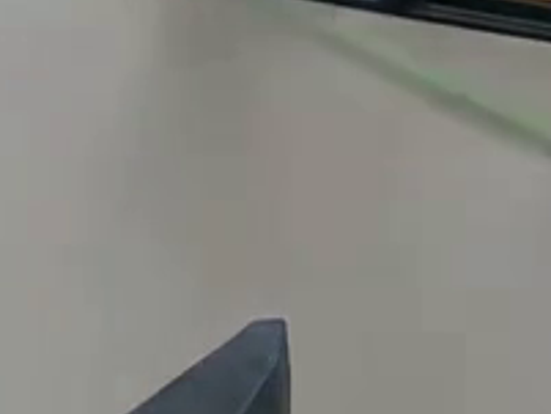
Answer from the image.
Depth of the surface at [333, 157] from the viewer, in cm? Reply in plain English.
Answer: Maybe 52.0 centimetres.
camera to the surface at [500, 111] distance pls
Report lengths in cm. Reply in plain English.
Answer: It's 59.3 centimetres away.
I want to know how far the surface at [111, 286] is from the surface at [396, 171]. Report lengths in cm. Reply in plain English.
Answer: Looks like 18.9 centimetres.
